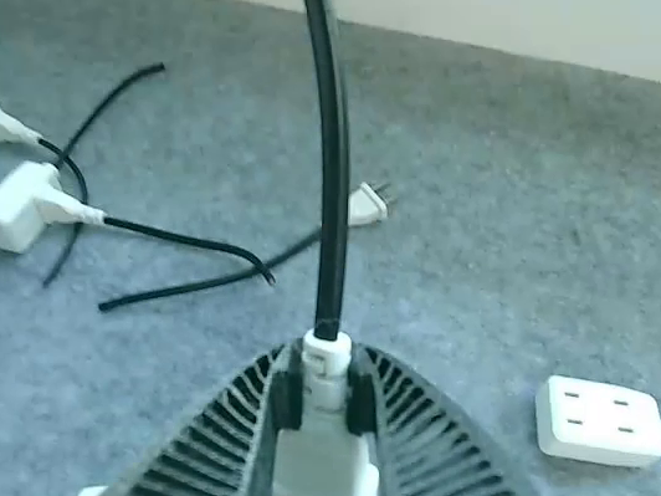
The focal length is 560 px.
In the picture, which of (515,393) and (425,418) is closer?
(425,418)

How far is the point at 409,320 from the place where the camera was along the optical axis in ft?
0.951

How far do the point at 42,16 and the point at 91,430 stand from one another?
1.270ft

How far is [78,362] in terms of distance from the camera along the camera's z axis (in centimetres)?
29.3

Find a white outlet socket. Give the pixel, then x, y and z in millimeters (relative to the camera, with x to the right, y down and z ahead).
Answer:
[600,420], at (113, 72, 229)

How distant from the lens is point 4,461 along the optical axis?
10.47 inches

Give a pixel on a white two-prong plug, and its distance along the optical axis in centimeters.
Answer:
(323,449), 12.8 centimeters

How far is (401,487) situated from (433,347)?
19.8cm

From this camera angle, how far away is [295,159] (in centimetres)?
36.8

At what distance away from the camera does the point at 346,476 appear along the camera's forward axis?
0.128 meters

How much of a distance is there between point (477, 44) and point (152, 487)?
43.0 centimetres

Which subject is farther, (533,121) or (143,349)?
(533,121)

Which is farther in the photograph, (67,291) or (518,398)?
(67,291)

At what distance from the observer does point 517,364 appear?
271 mm

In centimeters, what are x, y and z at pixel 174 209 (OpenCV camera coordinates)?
(-9.5, -2.4, 34.9)

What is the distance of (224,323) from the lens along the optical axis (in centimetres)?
29.8

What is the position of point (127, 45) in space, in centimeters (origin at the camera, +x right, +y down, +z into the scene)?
(-16.2, -16.2, 46.1)

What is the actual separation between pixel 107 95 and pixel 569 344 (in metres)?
0.357

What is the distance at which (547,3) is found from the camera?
15.47 inches
